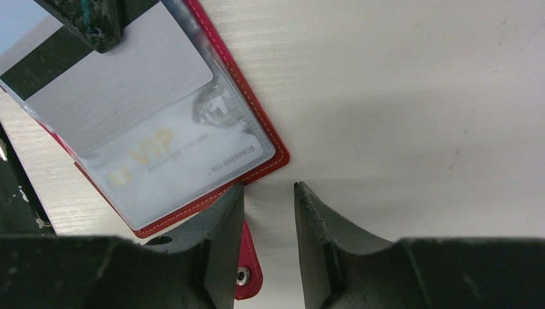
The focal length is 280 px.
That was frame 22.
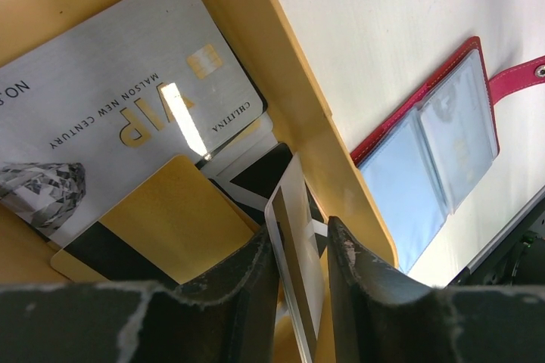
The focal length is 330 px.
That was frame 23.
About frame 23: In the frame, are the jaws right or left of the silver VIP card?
Right.
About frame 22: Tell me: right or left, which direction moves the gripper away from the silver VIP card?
Right.
